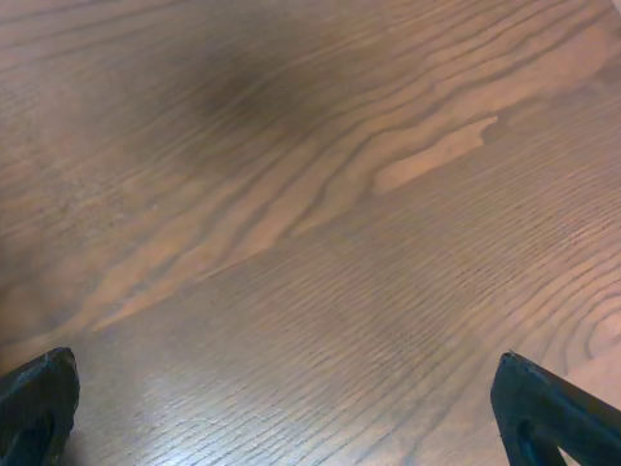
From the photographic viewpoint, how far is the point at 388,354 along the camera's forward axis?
0.30m

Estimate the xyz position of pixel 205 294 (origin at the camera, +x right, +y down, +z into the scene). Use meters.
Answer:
(-0.074, 0.043, 0.288)

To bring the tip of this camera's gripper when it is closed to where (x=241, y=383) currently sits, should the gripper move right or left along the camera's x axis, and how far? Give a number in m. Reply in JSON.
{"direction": "left", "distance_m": 0.041}

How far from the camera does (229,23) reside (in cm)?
32.2

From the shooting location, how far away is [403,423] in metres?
0.30

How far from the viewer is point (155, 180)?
295 mm

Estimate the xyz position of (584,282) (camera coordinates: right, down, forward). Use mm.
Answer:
(210, 38, 334)

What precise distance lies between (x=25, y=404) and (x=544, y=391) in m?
0.10

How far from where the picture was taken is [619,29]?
0.38 m

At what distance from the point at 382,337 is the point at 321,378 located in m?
0.05

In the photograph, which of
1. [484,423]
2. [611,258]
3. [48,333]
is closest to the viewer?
[48,333]

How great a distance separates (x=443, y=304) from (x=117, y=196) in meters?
0.25

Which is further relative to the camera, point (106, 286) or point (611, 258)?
point (611, 258)

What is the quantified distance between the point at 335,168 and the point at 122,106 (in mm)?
164

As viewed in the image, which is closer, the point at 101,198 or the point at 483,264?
the point at 101,198

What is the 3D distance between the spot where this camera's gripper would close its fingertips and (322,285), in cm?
20.8

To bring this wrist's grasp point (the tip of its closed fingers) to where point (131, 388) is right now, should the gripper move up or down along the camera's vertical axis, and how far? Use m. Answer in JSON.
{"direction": "down", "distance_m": 0.069}

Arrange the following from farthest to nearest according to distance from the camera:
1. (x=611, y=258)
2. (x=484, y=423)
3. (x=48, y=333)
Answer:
(x=611, y=258)
(x=484, y=423)
(x=48, y=333)

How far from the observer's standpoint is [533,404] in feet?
0.27

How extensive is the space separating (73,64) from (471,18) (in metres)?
0.32

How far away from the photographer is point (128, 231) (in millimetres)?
287

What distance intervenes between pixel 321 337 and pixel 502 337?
0.444 ft

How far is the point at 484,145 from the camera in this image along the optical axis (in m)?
0.34

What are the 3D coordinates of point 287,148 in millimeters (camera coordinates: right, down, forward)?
(-17, -63, 314)

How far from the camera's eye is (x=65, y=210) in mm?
282

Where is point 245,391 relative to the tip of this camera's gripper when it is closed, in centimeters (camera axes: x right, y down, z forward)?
(-3.9, 7.3, 18.8)

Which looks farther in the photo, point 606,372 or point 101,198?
point 606,372
